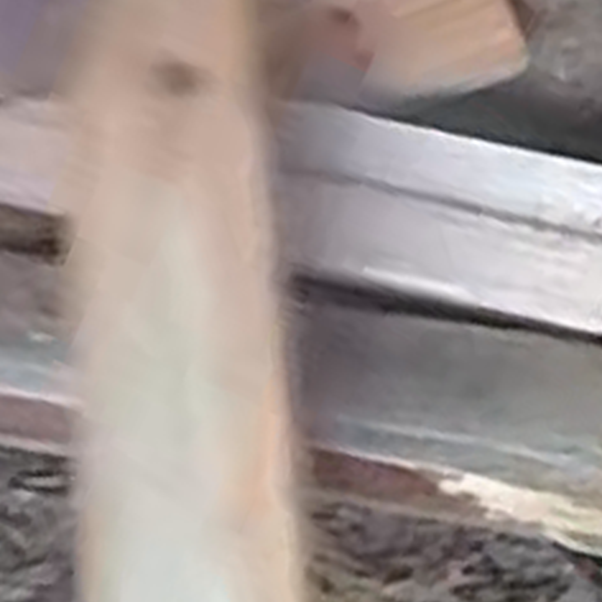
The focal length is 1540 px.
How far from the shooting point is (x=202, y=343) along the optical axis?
1.231 feet

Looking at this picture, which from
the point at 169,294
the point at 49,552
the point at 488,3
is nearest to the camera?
the point at 169,294

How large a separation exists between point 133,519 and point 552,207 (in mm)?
183

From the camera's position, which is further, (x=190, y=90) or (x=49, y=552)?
(x=49, y=552)

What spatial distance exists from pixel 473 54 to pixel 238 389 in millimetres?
198

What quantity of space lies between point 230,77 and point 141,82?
25 millimetres

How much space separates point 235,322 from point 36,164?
6.00 inches

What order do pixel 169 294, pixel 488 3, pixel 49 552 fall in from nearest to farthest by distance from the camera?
pixel 169 294 < pixel 49 552 < pixel 488 3

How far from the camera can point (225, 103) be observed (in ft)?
1.308

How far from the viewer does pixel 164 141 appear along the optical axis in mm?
398

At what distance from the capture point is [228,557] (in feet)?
1.158

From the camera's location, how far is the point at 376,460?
1.472ft

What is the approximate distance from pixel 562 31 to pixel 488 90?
0.038 m

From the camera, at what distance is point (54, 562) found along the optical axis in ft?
1.540

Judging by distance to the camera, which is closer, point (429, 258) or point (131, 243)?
point (131, 243)

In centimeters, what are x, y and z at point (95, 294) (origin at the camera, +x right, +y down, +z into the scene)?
(-5.2, -0.2, 38.8)

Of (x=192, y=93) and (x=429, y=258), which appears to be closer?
(x=192, y=93)

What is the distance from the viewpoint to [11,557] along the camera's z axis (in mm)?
470

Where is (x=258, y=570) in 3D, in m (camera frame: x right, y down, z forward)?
(-0.010, 0.062, 0.351)

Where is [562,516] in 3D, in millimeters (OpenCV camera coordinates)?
(74, 61, 439)

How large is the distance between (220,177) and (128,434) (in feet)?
0.231

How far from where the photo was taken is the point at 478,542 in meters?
0.474

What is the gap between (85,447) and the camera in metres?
0.371
